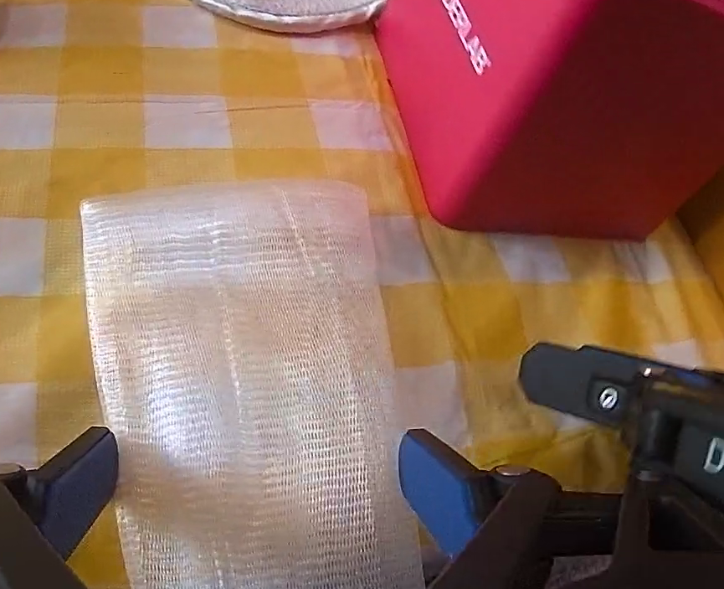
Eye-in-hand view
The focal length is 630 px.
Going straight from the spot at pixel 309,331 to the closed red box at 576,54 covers 10.7 cm.
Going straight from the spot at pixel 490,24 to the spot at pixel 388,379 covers 11.2 cm.
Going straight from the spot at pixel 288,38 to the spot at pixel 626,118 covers 14.3 cm.
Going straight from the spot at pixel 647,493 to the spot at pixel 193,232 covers 13.7 cm.
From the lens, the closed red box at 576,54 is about 15.6 cm away.
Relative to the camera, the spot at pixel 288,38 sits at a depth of 25.0 cm.
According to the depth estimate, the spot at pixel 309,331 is 17.1 cm from the camera.
